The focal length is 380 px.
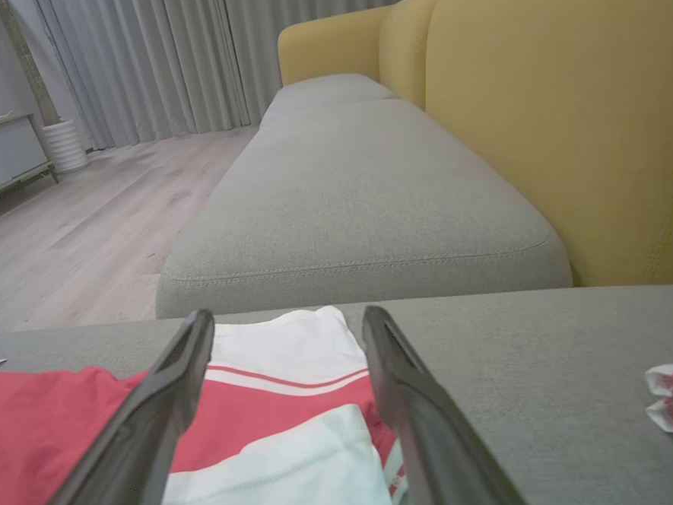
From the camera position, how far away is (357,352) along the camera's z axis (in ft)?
0.883

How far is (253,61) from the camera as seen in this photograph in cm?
322.4

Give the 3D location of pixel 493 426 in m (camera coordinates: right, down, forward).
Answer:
(0.086, 0.096, 0.210)

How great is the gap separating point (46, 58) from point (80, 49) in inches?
11.24

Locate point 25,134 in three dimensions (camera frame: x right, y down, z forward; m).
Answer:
(-2.035, -0.794, 2.246)

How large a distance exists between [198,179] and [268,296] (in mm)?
1850

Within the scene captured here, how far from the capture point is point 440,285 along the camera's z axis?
46.4cm

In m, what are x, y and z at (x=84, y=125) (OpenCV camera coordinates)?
(-2.394, -1.224, 3.372)

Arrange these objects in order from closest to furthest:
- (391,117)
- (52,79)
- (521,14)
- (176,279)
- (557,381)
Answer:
(557,381), (176,279), (521,14), (391,117), (52,79)

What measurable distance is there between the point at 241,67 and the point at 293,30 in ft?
2.933

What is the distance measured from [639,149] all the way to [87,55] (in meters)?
4.009

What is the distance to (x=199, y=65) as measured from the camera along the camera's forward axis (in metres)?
3.204

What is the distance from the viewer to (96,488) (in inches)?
1.94

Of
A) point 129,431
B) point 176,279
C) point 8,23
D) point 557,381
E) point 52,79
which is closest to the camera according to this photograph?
point 129,431

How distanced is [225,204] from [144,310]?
1.863ft

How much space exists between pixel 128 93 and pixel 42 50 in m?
0.718

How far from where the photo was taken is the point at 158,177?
2.261 m

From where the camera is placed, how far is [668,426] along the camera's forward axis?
8.00 inches

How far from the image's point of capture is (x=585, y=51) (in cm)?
51.1

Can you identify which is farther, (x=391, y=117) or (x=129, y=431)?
(x=391, y=117)

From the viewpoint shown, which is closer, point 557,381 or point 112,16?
point 557,381

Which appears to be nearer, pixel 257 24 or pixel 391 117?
pixel 391 117

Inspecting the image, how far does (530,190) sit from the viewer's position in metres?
0.658
